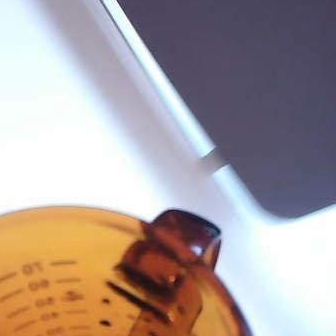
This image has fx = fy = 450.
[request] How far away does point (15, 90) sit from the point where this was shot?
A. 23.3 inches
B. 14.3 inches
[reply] B
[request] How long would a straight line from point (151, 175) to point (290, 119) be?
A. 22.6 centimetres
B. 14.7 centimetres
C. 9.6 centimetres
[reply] B
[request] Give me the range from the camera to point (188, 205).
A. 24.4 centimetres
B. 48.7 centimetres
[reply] B
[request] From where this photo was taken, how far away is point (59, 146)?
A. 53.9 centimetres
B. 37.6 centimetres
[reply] B
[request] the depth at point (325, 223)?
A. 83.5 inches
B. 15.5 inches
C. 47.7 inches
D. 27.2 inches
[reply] D
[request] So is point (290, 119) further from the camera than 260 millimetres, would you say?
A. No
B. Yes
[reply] B
